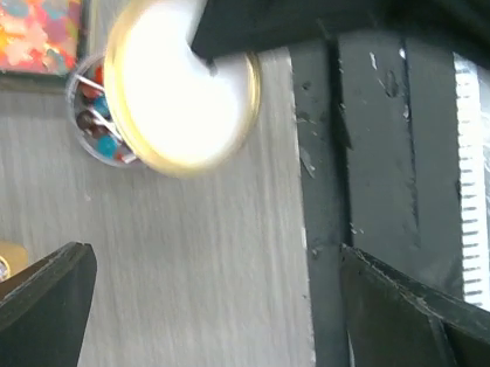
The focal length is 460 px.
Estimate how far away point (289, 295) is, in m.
0.390
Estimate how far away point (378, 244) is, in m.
0.397
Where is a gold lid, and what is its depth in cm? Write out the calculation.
Position in the image: (184, 115)
Edge pixels: (122, 13), (232, 153)
Apparent span = √((232 - 122)² + (153 - 13)²) = 178 px
Real span ≈ 7.8 cm
Distance = focal length · real span / apparent span = 460 · 7.8 / 178 = 20.2 cm
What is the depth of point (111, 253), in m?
0.367
